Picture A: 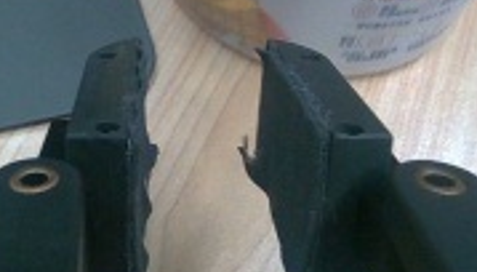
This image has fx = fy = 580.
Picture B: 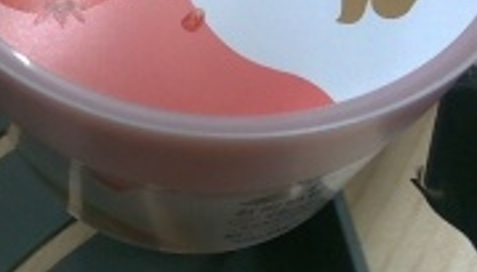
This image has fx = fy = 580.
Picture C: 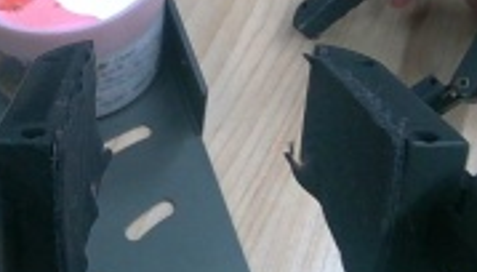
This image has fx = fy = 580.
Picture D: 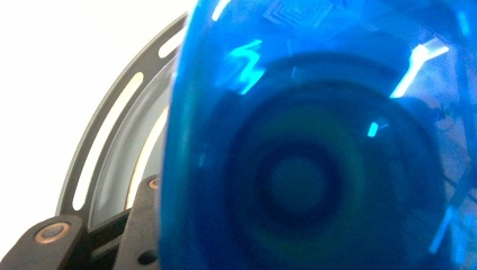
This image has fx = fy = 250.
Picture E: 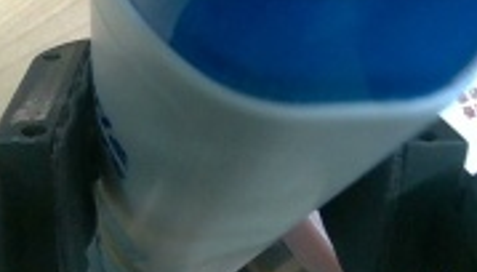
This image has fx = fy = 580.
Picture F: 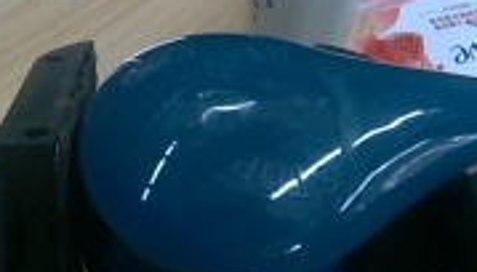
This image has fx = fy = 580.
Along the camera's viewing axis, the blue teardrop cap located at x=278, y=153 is 72 mm out.
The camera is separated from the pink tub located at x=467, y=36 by 248 mm.
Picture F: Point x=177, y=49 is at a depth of 80 mm.
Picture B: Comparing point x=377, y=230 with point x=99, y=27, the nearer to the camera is point x=99, y=27.
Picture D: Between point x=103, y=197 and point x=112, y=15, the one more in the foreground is point x=103, y=197.
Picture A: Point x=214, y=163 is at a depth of 147 mm.
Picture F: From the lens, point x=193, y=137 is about 72 mm away.
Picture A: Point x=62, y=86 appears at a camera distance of 149 mm.
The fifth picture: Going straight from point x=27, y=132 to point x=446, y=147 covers 55 mm.
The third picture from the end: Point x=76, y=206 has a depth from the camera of 174 mm.
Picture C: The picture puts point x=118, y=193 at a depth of 263 mm.
